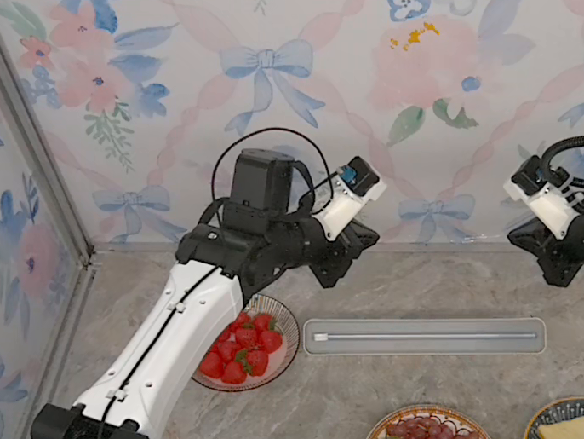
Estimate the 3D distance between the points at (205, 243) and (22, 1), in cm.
58.2
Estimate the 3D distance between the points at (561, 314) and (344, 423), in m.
0.448
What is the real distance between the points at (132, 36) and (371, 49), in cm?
35.8
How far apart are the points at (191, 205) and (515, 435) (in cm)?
70.9
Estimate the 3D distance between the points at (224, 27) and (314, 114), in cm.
19.5
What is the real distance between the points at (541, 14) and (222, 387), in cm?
74.0
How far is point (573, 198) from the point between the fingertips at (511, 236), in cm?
13.4
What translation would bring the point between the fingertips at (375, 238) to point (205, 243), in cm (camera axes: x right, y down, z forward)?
-17.3, 2.9, -20.9
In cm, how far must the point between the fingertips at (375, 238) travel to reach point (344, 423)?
32.7
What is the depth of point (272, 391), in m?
1.027
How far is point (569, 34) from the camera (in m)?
0.945
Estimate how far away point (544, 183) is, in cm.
69.6
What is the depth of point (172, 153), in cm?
110.6
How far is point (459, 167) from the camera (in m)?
1.134
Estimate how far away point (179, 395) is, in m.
0.550
